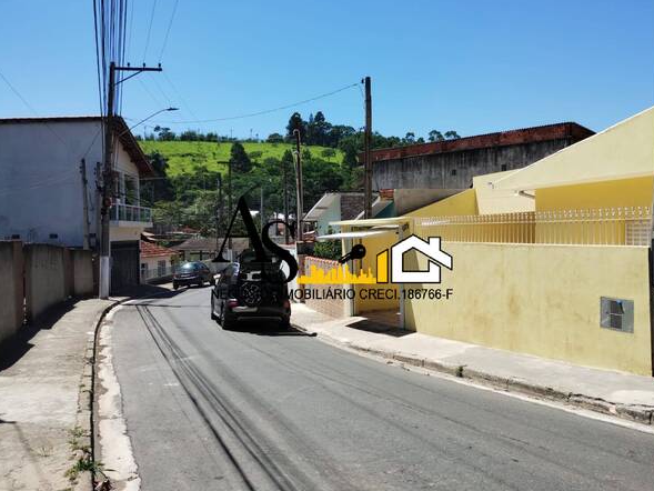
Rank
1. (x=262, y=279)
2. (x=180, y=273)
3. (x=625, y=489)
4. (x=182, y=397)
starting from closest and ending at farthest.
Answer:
(x=625, y=489), (x=182, y=397), (x=262, y=279), (x=180, y=273)

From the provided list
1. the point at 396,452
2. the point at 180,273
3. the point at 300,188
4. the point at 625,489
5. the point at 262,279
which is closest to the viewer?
the point at 625,489

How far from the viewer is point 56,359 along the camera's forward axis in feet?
38.1

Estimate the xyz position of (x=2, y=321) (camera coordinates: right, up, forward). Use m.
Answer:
(-6.77, -1.59, 12.85)

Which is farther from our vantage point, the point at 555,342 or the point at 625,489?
the point at 555,342

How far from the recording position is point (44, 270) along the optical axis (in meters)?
19.2

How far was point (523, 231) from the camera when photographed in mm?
11461

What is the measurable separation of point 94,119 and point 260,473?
32432 millimetres

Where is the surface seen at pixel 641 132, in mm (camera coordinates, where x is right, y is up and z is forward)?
(6341, 2274, 12279)

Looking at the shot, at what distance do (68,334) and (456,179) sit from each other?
19.8 metres

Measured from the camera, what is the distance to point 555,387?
872cm

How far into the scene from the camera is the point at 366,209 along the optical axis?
18.2 meters

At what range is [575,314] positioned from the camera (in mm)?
10090

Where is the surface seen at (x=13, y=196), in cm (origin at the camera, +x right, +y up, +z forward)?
(-1760, 278, 3454)

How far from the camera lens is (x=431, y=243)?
14340 millimetres

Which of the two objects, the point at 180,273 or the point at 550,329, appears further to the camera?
the point at 180,273

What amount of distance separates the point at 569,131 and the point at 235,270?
15.0 m

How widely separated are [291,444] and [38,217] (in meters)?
32.5

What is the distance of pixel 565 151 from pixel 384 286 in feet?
20.7

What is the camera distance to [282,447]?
6.36 meters

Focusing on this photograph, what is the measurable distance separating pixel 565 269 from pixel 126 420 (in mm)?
7262

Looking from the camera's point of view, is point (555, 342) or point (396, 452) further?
point (555, 342)

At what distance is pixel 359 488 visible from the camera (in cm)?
516
